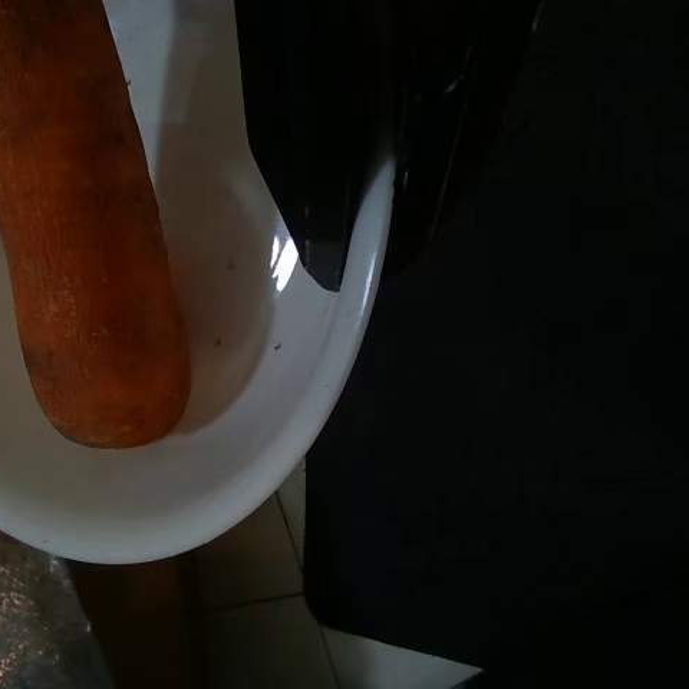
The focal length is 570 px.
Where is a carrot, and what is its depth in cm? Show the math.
Position in the image: (75, 228)
Edge pixels: (0, 233), (154, 191)
Span in the image = sqrt((154 - 0)**2 + (233 - 191)**2) = 160 px
Actual span ~ 2.9 cm
Distance from the camera = focal length * actual span / span in the image = 570 * 2.9 / 160 = 10.3 cm
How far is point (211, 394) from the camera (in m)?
0.13
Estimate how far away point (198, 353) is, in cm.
13.0
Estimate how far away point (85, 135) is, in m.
0.10
